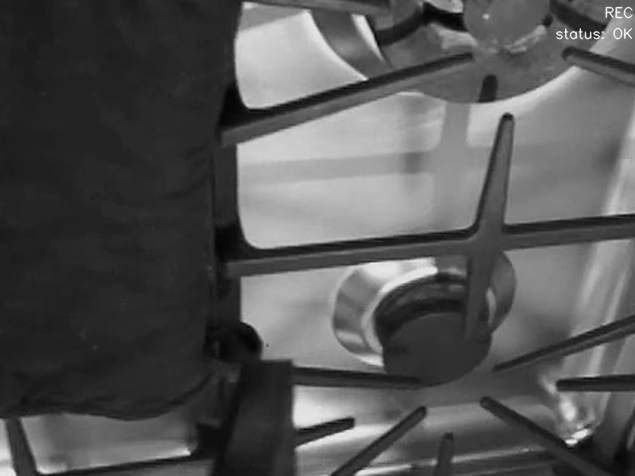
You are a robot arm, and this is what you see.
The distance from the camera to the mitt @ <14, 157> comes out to 40.6 centimeters.
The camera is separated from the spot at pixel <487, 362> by 64.0 centimeters.
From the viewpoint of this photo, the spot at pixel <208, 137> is 40.7 centimeters away.
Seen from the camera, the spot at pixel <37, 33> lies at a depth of 37.4 centimeters.
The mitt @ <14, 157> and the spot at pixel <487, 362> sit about 33.2 centimeters from each other.
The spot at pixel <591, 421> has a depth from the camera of 66.8 centimeters.
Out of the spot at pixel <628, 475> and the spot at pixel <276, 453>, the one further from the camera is the spot at pixel <628, 475>.
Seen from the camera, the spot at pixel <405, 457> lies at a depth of 67.6 centimeters.
